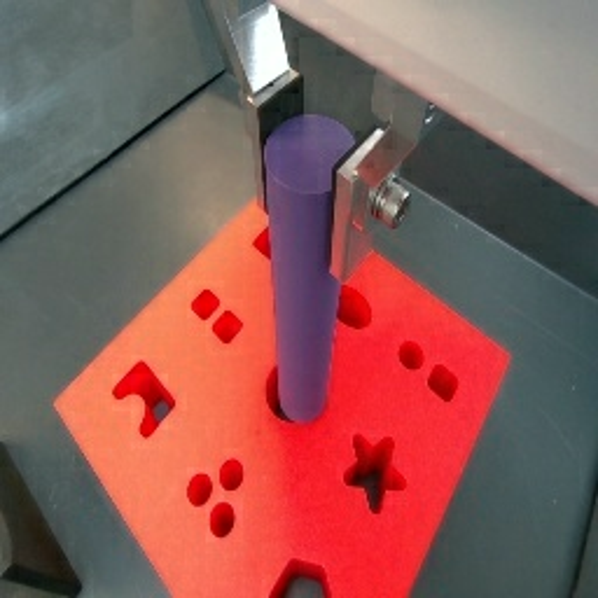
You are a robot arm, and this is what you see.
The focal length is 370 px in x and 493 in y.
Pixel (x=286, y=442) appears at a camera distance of 23.1 centimeters.
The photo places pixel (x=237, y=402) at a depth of 24.4 centimeters.
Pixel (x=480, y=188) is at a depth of 35.8 centimeters.
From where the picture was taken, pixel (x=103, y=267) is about 35.6 centimeters away.
